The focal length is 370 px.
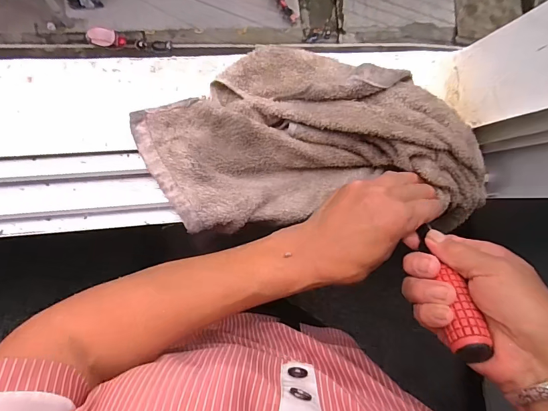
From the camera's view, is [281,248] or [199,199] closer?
[281,248]

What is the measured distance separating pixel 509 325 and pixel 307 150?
0.694 feet

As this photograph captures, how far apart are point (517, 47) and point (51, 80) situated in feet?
1.468

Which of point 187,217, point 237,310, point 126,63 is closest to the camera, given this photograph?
point 237,310

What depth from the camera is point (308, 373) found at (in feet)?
0.915

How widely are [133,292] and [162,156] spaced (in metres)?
0.132

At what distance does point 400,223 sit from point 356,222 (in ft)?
0.109

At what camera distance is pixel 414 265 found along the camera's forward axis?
0.297m

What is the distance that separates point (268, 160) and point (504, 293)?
0.219 meters

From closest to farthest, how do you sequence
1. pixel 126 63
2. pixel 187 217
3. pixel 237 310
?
pixel 237 310 < pixel 187 217 < pixel 126 63

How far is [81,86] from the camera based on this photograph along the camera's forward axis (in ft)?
1.182

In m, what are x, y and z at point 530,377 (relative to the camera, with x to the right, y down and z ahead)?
(0.158, 0.106, 0.238)

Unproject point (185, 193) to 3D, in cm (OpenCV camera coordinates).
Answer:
(-8.2, -1.1, 34.1)

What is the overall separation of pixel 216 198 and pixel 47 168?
0.533ft

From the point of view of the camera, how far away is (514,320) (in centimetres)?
24.0

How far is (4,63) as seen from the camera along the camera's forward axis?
1.145ft

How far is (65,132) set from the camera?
0.353 meters

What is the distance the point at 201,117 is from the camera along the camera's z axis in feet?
1.206

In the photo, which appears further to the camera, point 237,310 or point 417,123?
point 417,123

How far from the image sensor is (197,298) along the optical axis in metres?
0.293

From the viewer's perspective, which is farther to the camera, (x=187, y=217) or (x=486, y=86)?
(x=486, y=86)

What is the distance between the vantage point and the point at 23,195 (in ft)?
1.111

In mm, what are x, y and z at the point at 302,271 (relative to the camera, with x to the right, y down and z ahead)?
(23, 54, 306)
